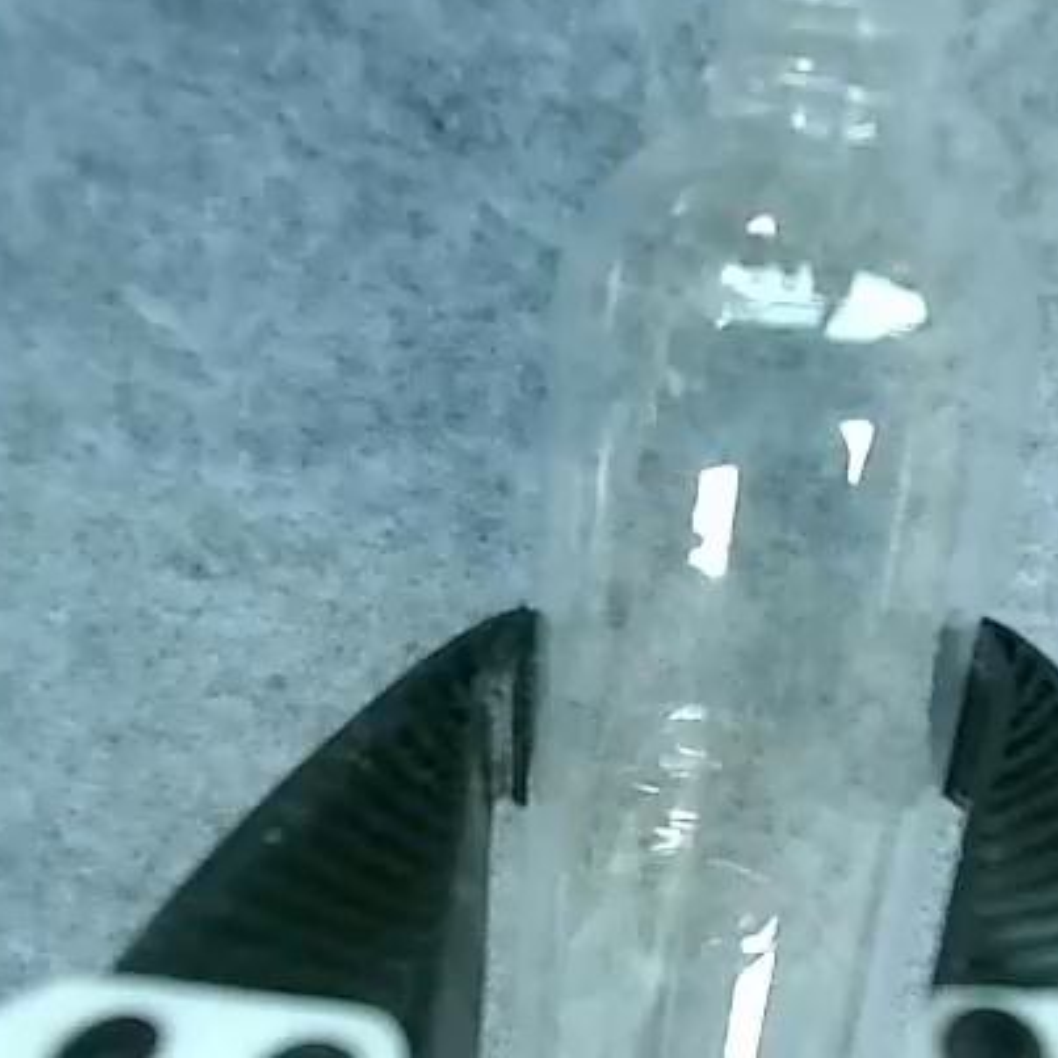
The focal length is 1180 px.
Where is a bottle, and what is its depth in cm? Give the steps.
Position in the image: (794, 363)
Edges: (549, 484), (998, 506)
Size in pixels = √((998 − 549)² + (506 − 484)²) = 450 px
True size ≈ 4.8 cm
Distance = focal length × true size / size in pixels = 1180 × 4.8 / 450 = 12.6 cm
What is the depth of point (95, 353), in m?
0.12
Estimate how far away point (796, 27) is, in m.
0.11
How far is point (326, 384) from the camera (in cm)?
12.4
